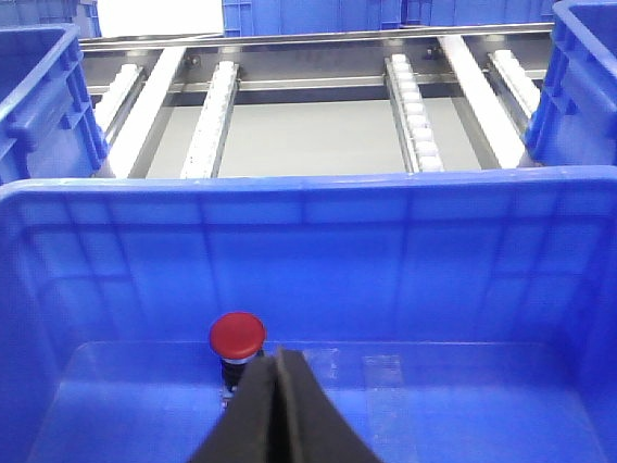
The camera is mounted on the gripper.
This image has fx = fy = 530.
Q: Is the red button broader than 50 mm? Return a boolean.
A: false
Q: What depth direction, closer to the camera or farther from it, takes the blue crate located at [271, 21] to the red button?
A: closer
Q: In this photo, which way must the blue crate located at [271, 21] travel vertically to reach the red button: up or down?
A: down
